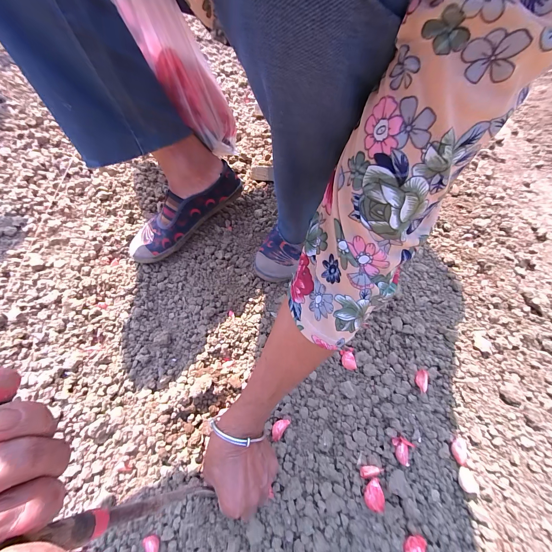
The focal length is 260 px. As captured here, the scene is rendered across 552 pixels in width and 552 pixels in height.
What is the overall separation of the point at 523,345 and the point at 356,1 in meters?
0.538

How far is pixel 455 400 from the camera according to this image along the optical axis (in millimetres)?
393

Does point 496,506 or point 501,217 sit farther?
point 501,217

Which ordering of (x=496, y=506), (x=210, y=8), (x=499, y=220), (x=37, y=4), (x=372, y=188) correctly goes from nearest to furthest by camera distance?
(x=372, y=188)
(x=210, y=8)
(x=37, y=4)
(x=496, y=506)
(x=499, y=220)

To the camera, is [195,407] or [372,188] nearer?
[372,188]

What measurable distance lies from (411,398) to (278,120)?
410 mm

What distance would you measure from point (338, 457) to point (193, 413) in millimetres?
215

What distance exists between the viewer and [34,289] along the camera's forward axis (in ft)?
1.485

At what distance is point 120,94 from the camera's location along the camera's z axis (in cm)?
33.4

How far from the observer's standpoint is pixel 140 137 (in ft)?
1.229

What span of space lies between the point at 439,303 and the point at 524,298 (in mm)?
151

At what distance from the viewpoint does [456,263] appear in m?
0.497

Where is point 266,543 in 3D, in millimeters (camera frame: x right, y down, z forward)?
(-11, 326, 321)

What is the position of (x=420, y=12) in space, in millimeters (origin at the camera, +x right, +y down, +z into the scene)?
(59, -107, 107)

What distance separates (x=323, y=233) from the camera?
199 mm

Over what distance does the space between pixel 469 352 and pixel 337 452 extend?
0.864 feet

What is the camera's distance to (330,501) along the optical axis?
0.330 meters

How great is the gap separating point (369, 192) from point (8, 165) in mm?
772

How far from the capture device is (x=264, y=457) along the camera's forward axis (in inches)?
12.10

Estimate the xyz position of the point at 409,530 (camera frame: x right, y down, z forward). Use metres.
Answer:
(0.170, 0.324, 0.335)

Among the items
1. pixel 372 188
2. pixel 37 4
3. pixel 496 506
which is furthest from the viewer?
pixel 496 506

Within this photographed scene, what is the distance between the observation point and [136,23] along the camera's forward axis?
1.057 feet

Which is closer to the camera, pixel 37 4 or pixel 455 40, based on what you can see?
pixel 455 40
